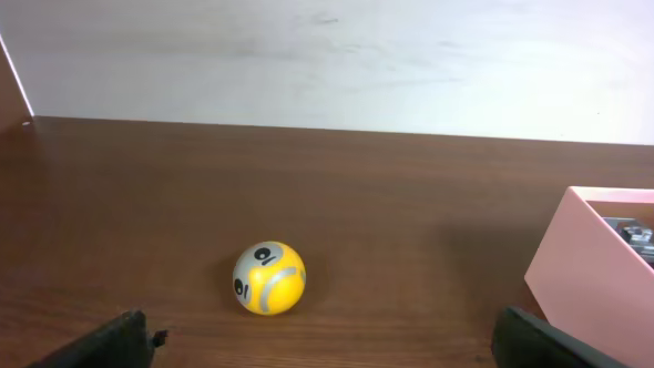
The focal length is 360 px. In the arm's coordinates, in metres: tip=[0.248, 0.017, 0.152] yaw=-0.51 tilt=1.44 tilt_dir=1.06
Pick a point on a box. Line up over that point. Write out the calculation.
Box: pixel (606, 299)
Going straight down, the gripper lands: below the picture
Offset right in the picture ≈ 0.189 m
Offset up in the picture ≈ 0.100 m
Picture right, in the arm's axes = (cos(yaw), sin(yaw)) = (cos(-0.51), sin(-0.51)) = (0.873, -0.488)
Picture up, in the arm's axes = (-sin(yaw), cos(yaw)) = (0.488, 0.873)
Move = offset right · picture right + offset up · picture up = 0.189 · (0.873, -0.488) + 0.100 · (0.488, 0.873) = (0.214, -0.005) m
New position = tip + move = (0.248, 0.017) + (0.214, -0.005) = (0.462, 0.012) m
Distance to move = √(0.214² + (-0.005)²) = 0.214 m
Lined up before moving (within 0.02 m)? 0.214 ≥ 0.02, so no
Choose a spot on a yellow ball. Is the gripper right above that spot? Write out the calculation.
Yellow ball: pixel (269, 271)
Going straight down, the gripper lands: below the picture
Offset right in the picture ≈ -0.039 m
Offset up in the picture ≈ 0.137 m
Picture right, in the arm's axes = (cos(yaw), sin(yaw)) = (cos(-0.51), sin(-0.51)) = (0.873, -0.488)
Picture up, in the arm's axes = (-sin(yaw), cos(yaw)) = (0.488, 0.873)
Move = offset right · picture right + offset up · picture up = -0.039 · (0.873, -0.488) + 0.137 · (0.488, 0.873) = (0.033, 0.139) m
New position = tip + move = (0.248, 0.017) + (0.033, 0.139) = (0.281, 0.156) m
Distance to move = √(0.033² + 0.139²) = 0.143 m
Lined up (within 0.02 m)? 0.143 ≥ 0.02, so no
